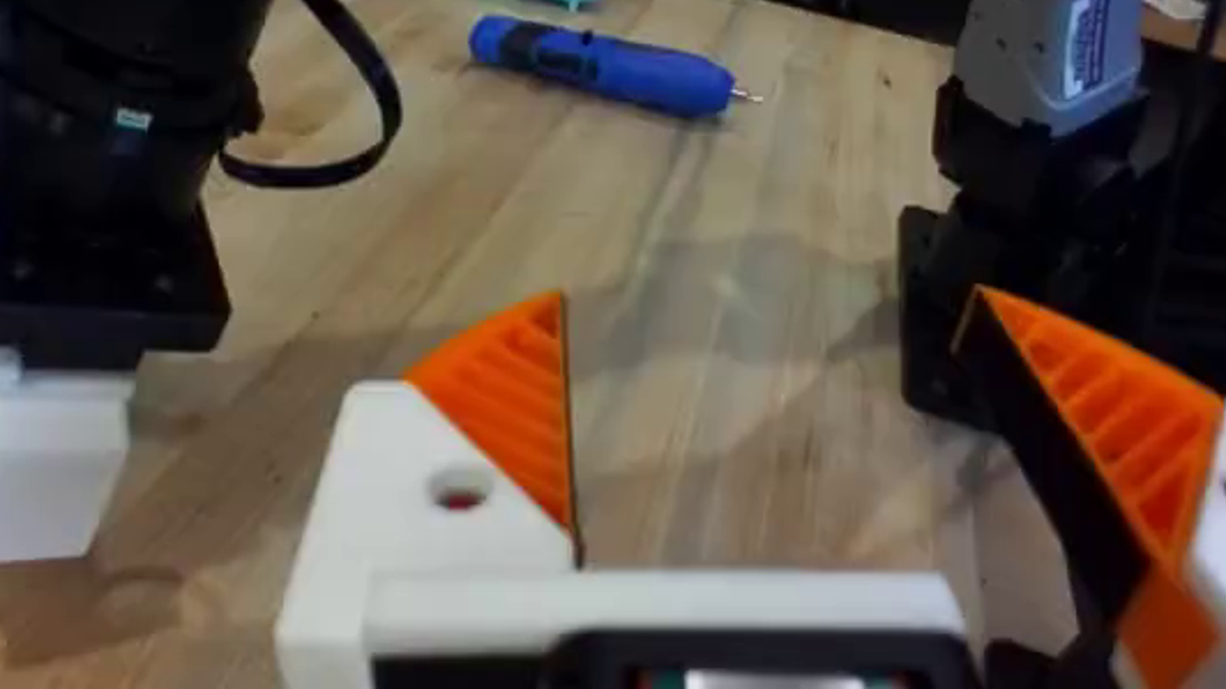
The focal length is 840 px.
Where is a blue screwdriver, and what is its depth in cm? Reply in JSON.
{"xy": [667, 79], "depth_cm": 62.3}
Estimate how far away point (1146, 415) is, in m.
0.128
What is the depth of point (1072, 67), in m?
0.367
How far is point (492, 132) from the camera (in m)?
0.582
